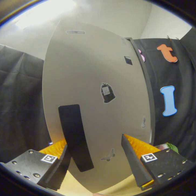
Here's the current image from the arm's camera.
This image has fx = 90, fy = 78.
> Give the depth of point (162,105) relative to the camera. Answer in inches.
24.9
> Which of these is closer to the viewer: point (38,81) or point (156,141)?
point (156,141)
> Find the distance between point (160,127) and point (156,141). Answer in inches.
6.8
